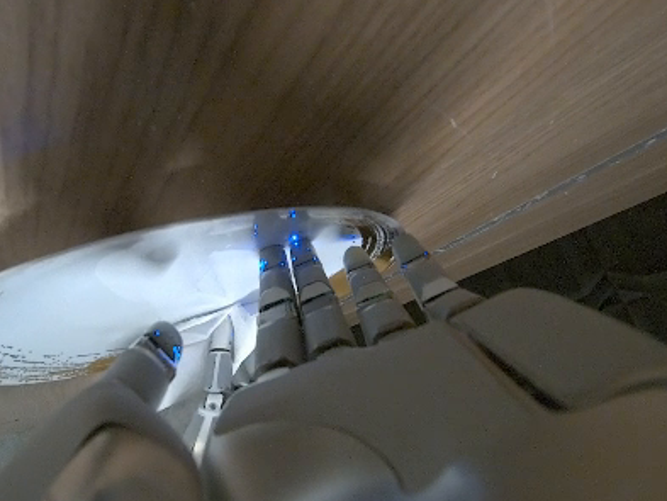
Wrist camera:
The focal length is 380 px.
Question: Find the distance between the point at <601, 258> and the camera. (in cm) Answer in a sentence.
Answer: The distance from the camera to the point at <601, 258> is 51.0 cm.

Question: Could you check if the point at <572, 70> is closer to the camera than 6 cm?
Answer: No

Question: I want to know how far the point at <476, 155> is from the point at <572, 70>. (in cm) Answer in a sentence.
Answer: The estimated distance from the point at <572, 70> to the point at <476, 155> is 3.4 cm.

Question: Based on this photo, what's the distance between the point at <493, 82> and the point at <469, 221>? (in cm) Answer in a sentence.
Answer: The point at <493, 82> and the point at <469, 221> are 10.9 cm apart.

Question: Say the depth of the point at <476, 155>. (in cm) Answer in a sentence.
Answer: The distance from the camera to the point at <476, 155> is 14.2 cm.

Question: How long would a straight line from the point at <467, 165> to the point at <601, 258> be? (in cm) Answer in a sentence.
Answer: The vector from the point at <467, 165> to the point at <601, 258> has a length of 45.4 cm.

